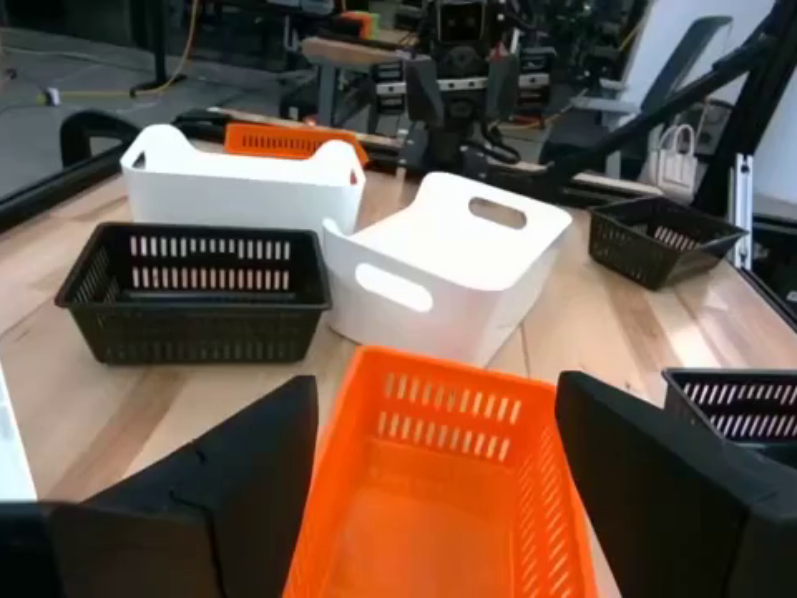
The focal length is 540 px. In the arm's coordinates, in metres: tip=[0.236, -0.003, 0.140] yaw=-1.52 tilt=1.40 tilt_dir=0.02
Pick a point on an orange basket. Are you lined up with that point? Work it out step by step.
Orange basket: pixel (445, 514)
Spot straight below the gripper: below the image
Error right in the image ≈ 0.046 m
Error up in the image ≈ 0.103 m
Image right, in the arm's axes = (cos(yaw), sin(yaw)) = (cos(-1.52), sin(-1.52)) = (0.051, -0.999)
Image up, in the arm's axes = (-sin(yaw), cos(yaw)) = (0.999, 0.051)
Move = error right × image right + error up × image up = 0.046 × (0.051, -0.999) + 0.103 × (0.999, 0.051) = (0.105, -0.041) m
Goal = tip + move = (0.236, -0.003) + (0.105, -0.041) = (0.341, -0.044) m
Length of the move = √(0.105² + (-0.041)²) = 0.113 m
Lined up (within 0.02 m)? 0.113 ≥ 0.02, so no
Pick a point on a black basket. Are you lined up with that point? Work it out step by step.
Black basket: pixel (224, 281)
Spot straight below the gripper: below the image
Error right in the image ≈ -0.113 m
Error up in the image ≈ 0.278 m
Image right, in the arm's axes = (cos(yaw), sin(yaw)) = (cos(-1.52), sin(-1.52)) = (0.051, -0.999)
Image up, in the arm's axes = (-sin(yaw), cos(yaw)) = (0.999, 0.051)
Move = error right × image right + error up × image up = -0.113 × (0.051, -0.999) + 0.278 × (0.999, 0.051) = (0.272, 0.127) m
Goal = tip + move = (0.236, -0.003) + (0.272, 0.127) = (0.508, 0.124) m
Length of the move = √(0.272² + 0.127²) = 0.300 m
Lined up (within 0.02 m)? 0.300 ≥ 0.02, so no
